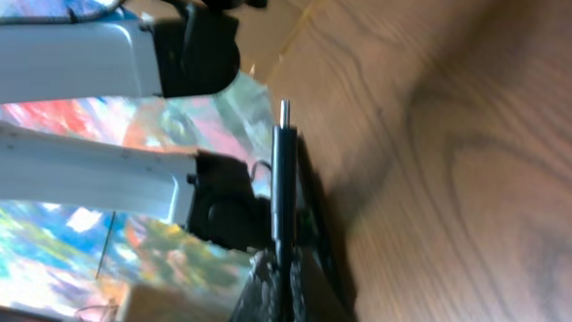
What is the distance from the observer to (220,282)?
1.362 metres

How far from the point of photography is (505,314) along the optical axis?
0.200m

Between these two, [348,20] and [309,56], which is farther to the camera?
[309,56]

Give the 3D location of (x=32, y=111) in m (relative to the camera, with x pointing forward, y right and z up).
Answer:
(0.851, -0.709, 0.139)

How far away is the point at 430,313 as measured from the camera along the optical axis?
0.784 feet

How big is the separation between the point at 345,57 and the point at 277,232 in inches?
18.63

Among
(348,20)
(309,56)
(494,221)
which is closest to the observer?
(494,221)

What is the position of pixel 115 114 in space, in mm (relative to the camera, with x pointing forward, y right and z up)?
(883, -489, 134)

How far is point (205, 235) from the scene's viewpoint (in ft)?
1.017

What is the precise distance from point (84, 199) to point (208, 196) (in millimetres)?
109

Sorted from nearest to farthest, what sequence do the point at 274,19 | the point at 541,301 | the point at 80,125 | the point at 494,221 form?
the point at 541,301
the point at 494,221
the point at 274,19
the point at 80,125

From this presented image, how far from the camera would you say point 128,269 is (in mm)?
1243

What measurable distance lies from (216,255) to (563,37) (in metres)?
1.236

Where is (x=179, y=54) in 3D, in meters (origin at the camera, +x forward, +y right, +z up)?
(0.233, -0.080, 0.080)

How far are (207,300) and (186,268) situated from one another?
0.730 ft

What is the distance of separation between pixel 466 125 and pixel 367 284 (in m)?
0.169

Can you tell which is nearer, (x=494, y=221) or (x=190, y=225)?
(x=494, y=221)

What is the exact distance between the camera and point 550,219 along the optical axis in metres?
0.200

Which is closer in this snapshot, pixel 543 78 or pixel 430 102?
pixel 543 78

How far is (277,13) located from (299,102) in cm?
29.8

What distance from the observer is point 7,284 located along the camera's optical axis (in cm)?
118.8

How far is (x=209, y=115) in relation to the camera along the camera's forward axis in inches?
36.66

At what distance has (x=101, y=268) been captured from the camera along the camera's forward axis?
1.217 meters
